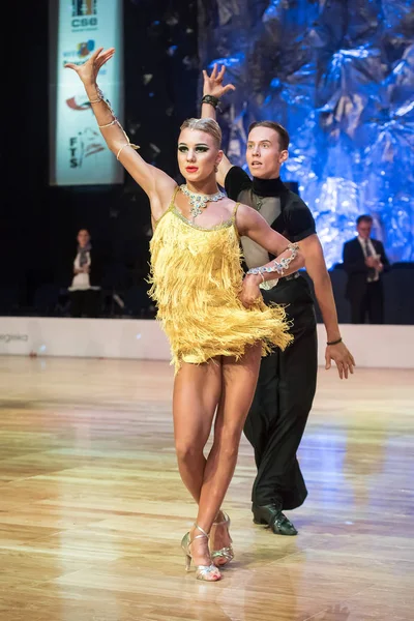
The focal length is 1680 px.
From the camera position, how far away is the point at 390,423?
427 inches

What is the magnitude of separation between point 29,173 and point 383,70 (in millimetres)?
5160

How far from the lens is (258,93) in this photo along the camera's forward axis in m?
20.6

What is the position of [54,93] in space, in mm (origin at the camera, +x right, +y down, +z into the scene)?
(-1968, -2796, 21622)

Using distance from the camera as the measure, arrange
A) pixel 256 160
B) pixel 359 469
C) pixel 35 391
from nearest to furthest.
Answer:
1. pixel 256 160
2. pixel 359 469
3. pixel 35 391

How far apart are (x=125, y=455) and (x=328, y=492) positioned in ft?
5.63

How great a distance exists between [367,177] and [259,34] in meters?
2.27

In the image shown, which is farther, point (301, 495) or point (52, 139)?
point (52, 139)

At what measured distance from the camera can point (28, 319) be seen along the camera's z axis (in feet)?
66.9

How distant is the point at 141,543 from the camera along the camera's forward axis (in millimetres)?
5851

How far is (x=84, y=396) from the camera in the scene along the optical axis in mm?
13106

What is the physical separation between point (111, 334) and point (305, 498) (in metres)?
13.1

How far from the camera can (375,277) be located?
18851 mm

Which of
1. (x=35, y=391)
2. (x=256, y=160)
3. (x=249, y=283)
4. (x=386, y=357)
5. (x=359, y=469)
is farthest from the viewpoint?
(x=386, y=357)

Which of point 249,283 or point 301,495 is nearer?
point 249,283

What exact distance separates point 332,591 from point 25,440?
16.3ft

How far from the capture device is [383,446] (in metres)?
9.40

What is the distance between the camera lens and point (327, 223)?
66.1 ft

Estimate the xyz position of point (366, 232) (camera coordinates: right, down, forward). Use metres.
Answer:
(1.79, -0.87, 18.74)

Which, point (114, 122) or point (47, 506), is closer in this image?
point (114, 122)

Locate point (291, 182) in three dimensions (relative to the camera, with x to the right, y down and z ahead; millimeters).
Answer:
(1012, -1533, 20112)

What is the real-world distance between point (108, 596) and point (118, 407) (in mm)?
7372

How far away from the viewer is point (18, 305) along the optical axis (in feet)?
72.5
